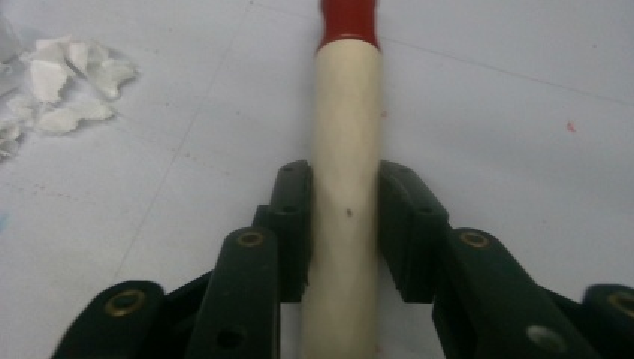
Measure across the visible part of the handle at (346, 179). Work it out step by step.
True size ≈ 1.7 cm
Endpoints: (314, 178), (376, 180)
Apparent size = √((376 − 314)² + (180 − 178)²) = 62 px
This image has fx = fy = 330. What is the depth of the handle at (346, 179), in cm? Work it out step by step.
Depth = focal length × true size ÷ apparent size = 330 × 1.7 ÷ 62 = 9.0 cm
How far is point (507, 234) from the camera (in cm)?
10.9
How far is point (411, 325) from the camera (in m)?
0.100
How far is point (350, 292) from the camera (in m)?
0.081
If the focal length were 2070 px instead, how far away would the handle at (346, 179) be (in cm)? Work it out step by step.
Depth = focal length × true size ÷ apparent size = 2070 × 1.7 ÷ 62 = 56.8 cm
